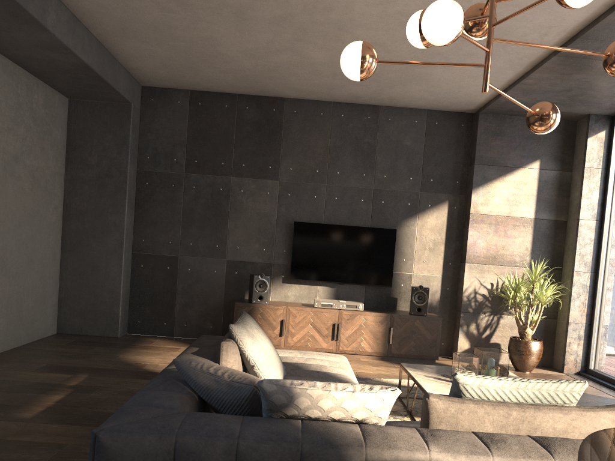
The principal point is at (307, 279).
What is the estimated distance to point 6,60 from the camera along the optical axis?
486cm

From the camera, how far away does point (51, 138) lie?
582cm

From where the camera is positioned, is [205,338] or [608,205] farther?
[608,205]

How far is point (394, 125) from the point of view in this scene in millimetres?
6539

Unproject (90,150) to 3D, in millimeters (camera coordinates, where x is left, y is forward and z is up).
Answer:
(2537, 6197, 1505)

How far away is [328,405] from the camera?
191 cm

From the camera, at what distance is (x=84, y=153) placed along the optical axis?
6198 millimetres

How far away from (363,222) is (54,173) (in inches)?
143

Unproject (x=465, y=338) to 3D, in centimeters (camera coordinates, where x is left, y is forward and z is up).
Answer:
(-194, 651, -73)

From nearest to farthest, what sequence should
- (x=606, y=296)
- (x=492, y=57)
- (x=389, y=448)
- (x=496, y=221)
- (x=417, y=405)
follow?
(x=389, y=448) < (x=417, y=405) < (x=492, y=57) < (x=606, y=296) < (x=496, y=221)

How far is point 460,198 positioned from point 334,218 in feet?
5.22

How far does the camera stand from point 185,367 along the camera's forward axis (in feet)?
7.43

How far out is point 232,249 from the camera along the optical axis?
658cm

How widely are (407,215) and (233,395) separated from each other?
4948mm

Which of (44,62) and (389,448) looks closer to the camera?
(389,448)

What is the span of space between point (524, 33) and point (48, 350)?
522cm

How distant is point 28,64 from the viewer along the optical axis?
5.00 meters

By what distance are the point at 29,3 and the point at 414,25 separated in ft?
9.25

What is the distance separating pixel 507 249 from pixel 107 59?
16.2 ft

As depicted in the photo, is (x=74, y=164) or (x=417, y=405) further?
(x=74, y=164)

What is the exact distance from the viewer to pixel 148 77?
6.12m

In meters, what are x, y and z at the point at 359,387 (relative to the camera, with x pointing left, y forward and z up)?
(-0.19, 1.96, -0.40)

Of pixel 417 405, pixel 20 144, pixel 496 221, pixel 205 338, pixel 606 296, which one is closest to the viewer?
pixel 205 338
